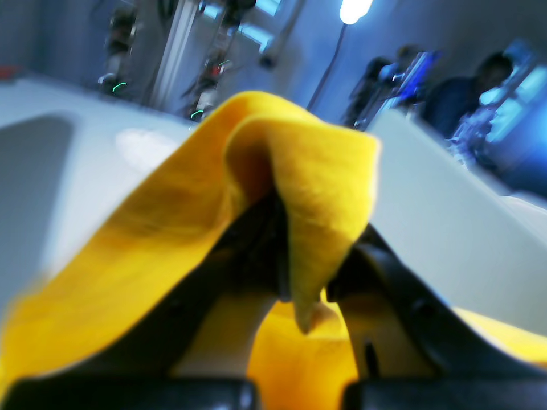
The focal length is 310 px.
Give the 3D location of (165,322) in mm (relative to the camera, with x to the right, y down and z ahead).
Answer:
(-20, 22, 60)

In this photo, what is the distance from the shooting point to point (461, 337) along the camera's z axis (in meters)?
0.052

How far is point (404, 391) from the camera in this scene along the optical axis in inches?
1.49

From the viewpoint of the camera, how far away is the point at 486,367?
47 mm

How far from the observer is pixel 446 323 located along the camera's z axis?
0.181 feet

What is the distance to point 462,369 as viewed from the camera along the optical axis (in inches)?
1.84

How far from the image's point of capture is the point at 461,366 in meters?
0.047

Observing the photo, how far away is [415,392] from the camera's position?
38 mm

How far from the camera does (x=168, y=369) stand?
51mm

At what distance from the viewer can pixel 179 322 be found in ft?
0.196
